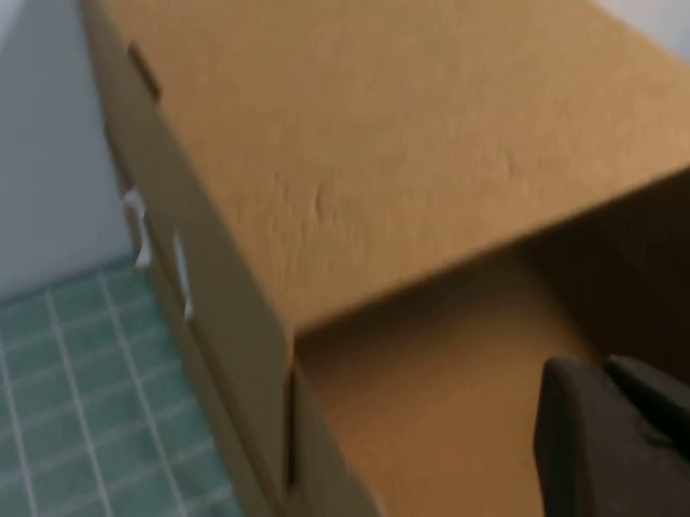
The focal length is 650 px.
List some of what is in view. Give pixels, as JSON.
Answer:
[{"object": "open drawer", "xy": [431, 397]}]

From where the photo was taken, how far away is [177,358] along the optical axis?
0.56 metres

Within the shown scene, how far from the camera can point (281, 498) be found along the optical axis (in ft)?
1.08

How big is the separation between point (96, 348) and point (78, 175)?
0.15 m

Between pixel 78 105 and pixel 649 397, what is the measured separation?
0.47 metres

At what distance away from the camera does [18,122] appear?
1.530 feet

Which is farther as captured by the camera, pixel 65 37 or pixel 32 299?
pixel 32 299

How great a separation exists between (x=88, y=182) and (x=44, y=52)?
11.8cm

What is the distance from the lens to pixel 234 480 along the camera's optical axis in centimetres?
47.2

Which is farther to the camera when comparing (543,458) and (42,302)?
(42,302)

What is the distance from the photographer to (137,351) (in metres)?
0.56

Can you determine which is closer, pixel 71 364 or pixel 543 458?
pixel 543 458

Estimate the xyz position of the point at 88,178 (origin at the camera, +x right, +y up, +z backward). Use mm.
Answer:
(-200, 71, -528)

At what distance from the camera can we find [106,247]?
0.59 m

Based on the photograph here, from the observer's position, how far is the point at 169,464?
0.50 m

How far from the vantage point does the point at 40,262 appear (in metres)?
0.57

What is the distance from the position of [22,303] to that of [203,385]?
0.23m

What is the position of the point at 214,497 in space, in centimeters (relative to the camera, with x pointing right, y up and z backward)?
(-9.1, -16.9, -48.2)
